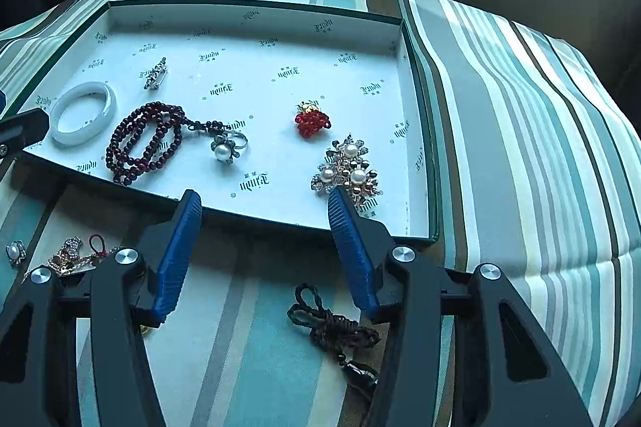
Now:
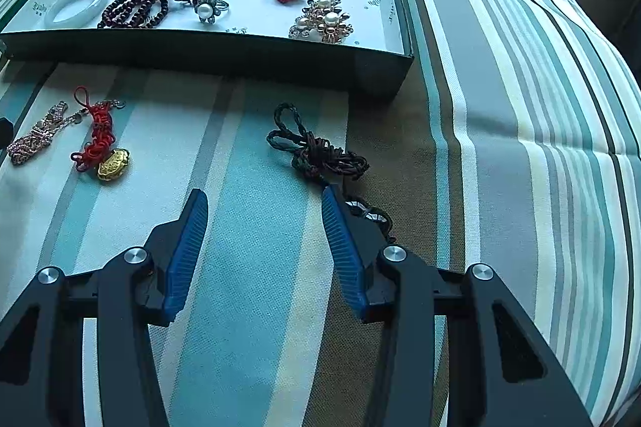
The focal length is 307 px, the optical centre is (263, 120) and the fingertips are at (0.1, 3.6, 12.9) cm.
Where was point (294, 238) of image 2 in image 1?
[308, 395]
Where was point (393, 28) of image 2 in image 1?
[420, 181]
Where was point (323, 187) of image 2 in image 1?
[337, 356]
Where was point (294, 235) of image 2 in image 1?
[308, 393]
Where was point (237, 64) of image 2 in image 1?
[258, 235]
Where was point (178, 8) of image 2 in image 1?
[192, 136]
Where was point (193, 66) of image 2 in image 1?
[212, 226]
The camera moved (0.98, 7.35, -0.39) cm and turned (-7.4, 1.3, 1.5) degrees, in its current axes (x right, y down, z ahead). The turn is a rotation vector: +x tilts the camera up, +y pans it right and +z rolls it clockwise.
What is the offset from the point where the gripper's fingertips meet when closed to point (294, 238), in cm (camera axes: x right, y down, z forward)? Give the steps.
Match in image 1: (308, 395)
Lens distortion: too large to triangulate
Estimated depth ≈ 13.1 cm
Right of the camera ≈ 1.4 cm
Down from the camera ≈ 5.3 cm
From the fingertips = (right, down, depth) − fingertips = (1.4, 5.3, 13.1) − (0.1, 3.6, 12.9) = (1.3, 1.7, 0.2) cm
If I closed now, would that point be between the fingertips? maybe
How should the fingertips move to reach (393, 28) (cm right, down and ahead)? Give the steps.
Match in image 1: (420, 181)
Lens distortion: too large to triangulate
Estimated depth ≈ 18.1 cm
Right of the camera ≈ 8.5 cm
Down from the camera ≈ -6.0 cm
From the fingertips = (right, down, depth) − fingertips = (8.5, -6.0, 18.1) − (0.1, 3.6, 12.9) = (8.4, -9.6, 5.2) cm
If I closed now, would that point be between the fingertips? no
